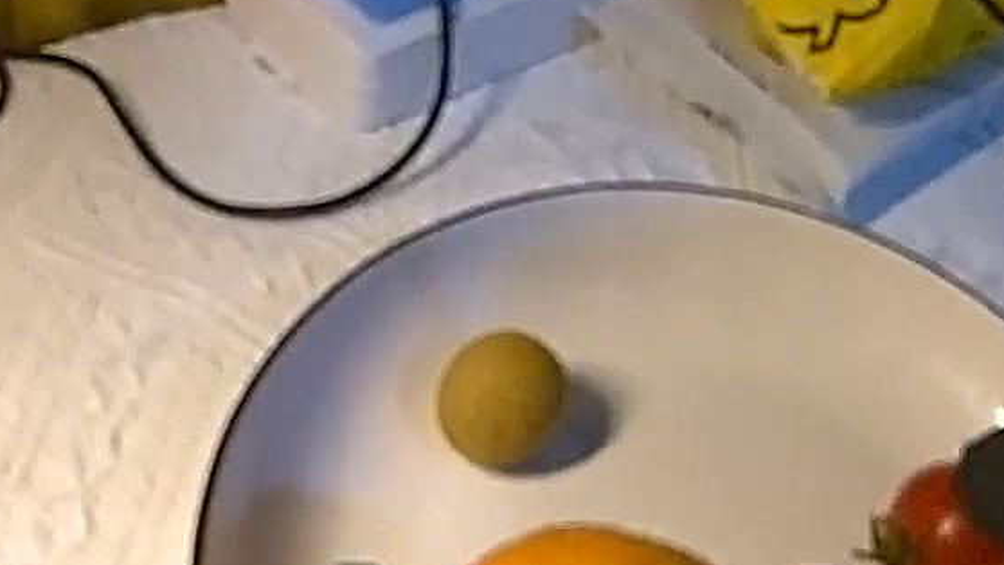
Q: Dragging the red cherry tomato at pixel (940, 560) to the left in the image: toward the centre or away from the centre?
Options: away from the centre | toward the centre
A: toward the centre
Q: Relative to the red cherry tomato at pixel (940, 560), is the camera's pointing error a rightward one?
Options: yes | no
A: no
